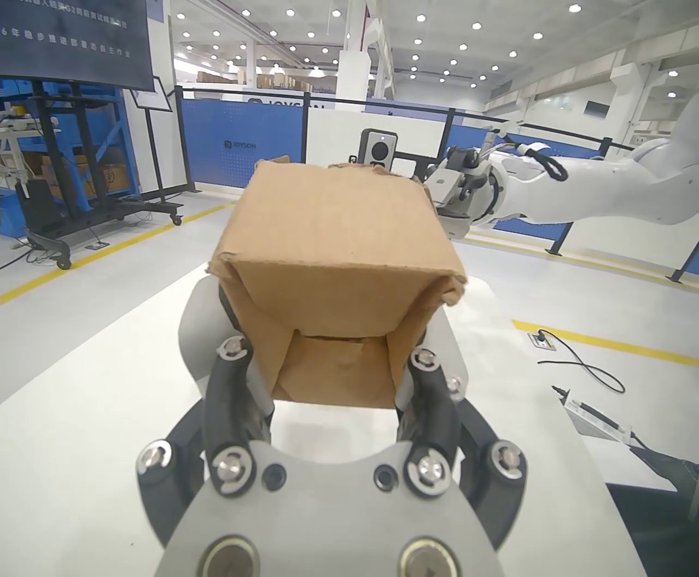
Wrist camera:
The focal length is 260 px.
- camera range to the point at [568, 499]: 0.23 m
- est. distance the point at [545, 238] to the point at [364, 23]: 4.21 m
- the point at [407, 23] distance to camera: 4.66 m
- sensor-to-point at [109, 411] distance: 0.22 m
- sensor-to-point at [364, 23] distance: 3.93 m
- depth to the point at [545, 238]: 2.81 m
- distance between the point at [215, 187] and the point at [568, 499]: 3.88 m
